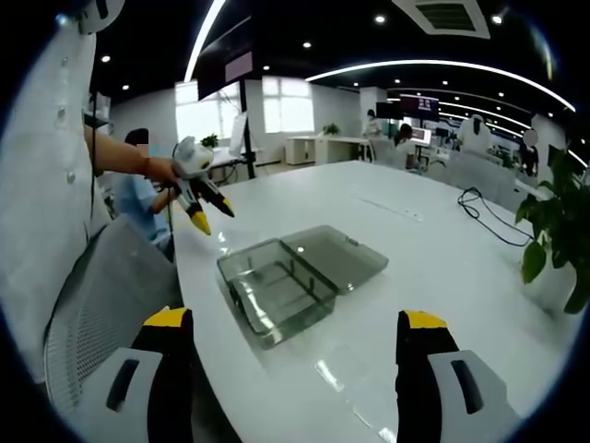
<question>What's the camera's distance to the point at <334, 136>?
1. 15.26 meters
2. 4.12 meters
3. 7.93 meters</question>
<answer>2. 4.12 meters</answer>
<question>Work out how far the point at <159, 142> is from the camera's viewpoint.
1. 5.31 meters
2. 3.55 meters
3. 7.96 meters</question>
<answer>2. 3.55 meters</answer>
<question>distance the point at <231, 324> and the point at <334, 136>
1. 8.49 meters
2. 4.58 meters</question>
<answer>2. 4.58 meters</answer>
